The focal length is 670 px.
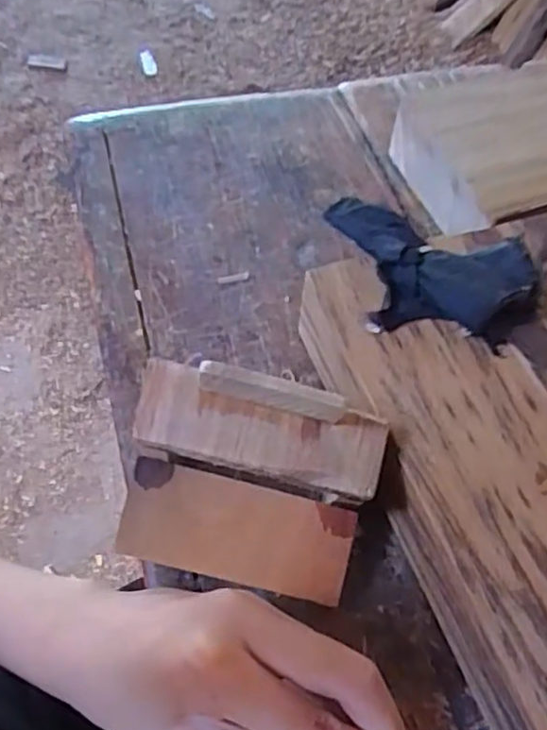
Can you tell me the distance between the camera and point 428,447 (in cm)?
27.0

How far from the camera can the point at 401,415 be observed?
0.918 ft

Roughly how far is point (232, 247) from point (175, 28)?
1929 millimetres

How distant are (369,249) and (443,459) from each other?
10.7 centimetres

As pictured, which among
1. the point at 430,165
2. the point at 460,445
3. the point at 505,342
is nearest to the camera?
the point at 460,445

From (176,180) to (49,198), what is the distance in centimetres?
131.0

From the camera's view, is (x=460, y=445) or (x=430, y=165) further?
(x=430, y=165)

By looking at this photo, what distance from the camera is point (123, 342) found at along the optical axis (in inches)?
13.83

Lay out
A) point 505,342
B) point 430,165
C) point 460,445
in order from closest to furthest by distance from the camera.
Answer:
1. point 460,445
2. point 505,342
3. point 430,165

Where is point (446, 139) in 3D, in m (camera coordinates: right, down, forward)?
(0.096, -0.117, 0.393)

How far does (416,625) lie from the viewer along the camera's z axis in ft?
0.892

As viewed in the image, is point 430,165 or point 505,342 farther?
point 430,165

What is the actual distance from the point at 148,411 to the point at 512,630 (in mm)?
157

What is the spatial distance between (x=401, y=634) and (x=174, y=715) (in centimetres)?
11.0

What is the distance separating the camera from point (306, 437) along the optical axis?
256 mm

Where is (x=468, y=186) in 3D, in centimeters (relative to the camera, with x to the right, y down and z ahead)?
(10.4, -8.8, 37.4)

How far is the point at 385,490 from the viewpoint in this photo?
30.5cm

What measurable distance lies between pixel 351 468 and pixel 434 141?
0.738 ft

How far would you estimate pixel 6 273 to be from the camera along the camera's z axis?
1.514 metres

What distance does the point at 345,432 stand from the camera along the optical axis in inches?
10.17

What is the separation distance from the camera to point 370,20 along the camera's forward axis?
86.99 inches

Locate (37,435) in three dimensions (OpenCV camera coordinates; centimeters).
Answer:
(-45.7, 15.4, 130.4)
